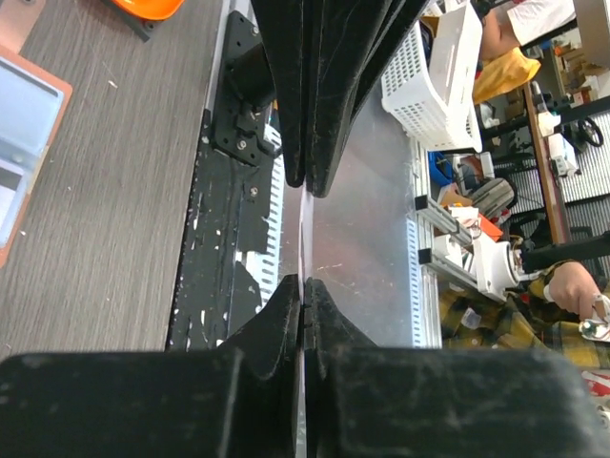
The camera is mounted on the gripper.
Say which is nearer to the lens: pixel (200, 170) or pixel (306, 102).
pixel (306, 102)
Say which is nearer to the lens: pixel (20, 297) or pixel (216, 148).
pixel (20, 297)
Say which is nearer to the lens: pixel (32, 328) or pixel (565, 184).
pixel (32, 328)
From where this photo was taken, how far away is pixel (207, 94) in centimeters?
46.6
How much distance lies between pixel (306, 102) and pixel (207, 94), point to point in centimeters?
38.8
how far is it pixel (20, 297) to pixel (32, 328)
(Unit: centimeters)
2.4
